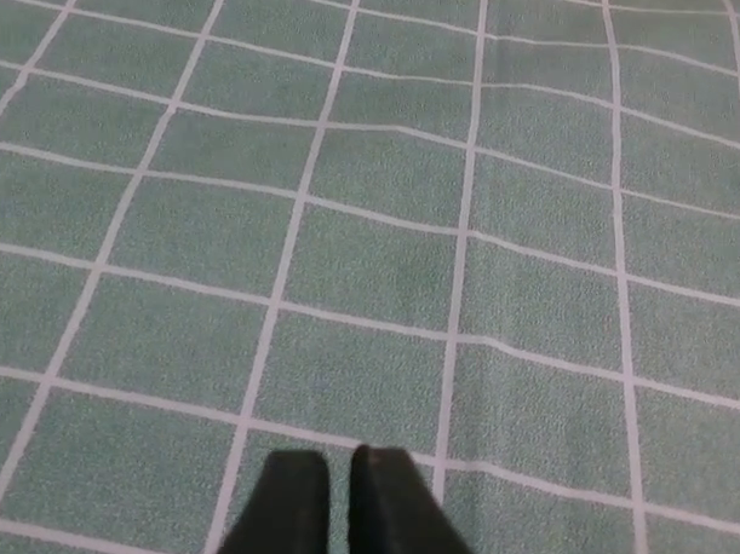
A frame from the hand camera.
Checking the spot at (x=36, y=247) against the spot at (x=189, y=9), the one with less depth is the spot at (x=36, y=247).
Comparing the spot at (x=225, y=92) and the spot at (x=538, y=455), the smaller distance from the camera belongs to the spot at (x=538, y=455).
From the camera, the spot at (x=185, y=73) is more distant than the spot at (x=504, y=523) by 99 millimeters.
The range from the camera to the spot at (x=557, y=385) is 286 millimeters.
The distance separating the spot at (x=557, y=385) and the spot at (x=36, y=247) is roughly 141 millimeters.
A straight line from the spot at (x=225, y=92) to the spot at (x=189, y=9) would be 50 millimeters long.
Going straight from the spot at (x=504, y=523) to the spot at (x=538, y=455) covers 23 millimeters.
